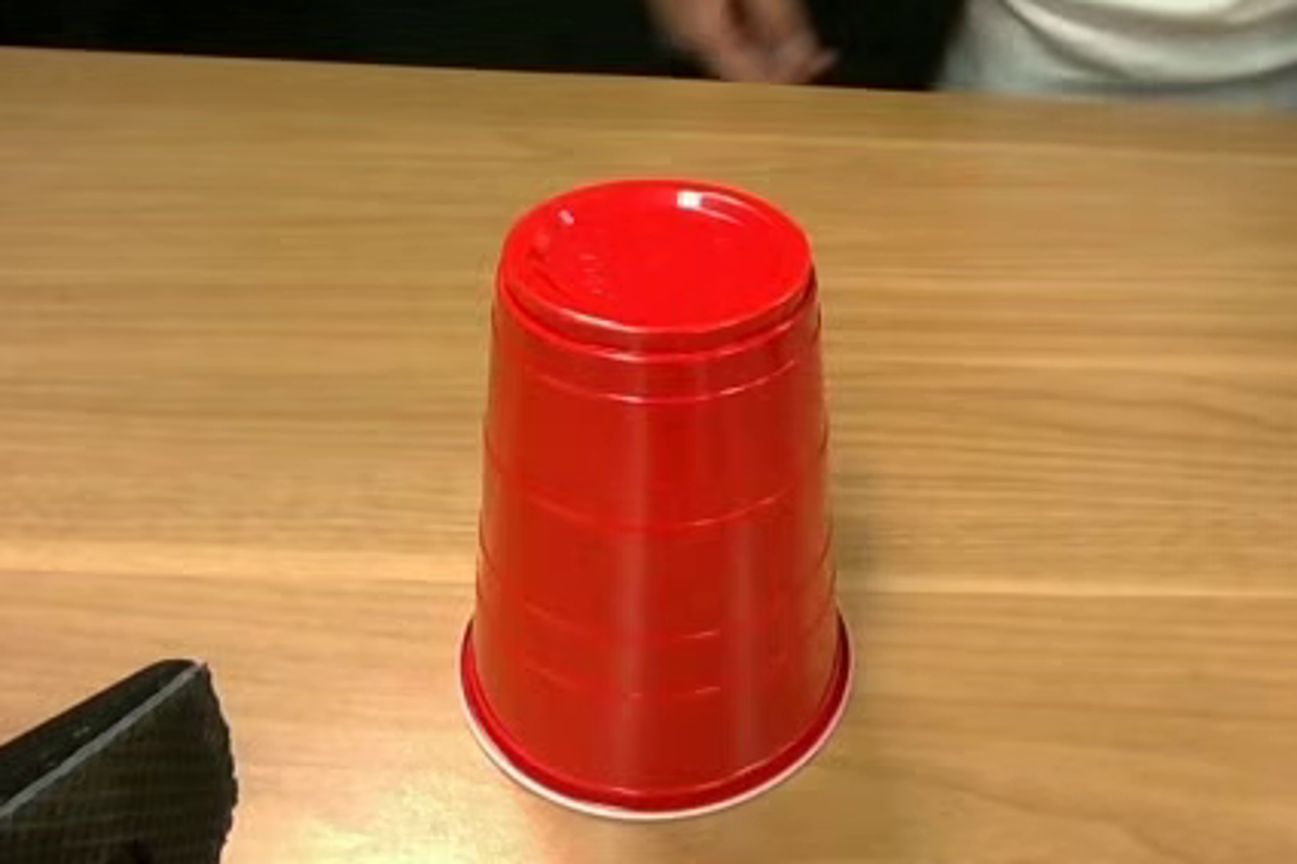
> Along whichever side is longest, how long is the red cup at <657, 648> in inches? Just the number.
5.4
> How much jaw opening does the red cup at <657, 648> require in inches? Just the number.
2.8
> Depth of the red cup at <657, 648> from the viewer in inches? Just the number.
9.5
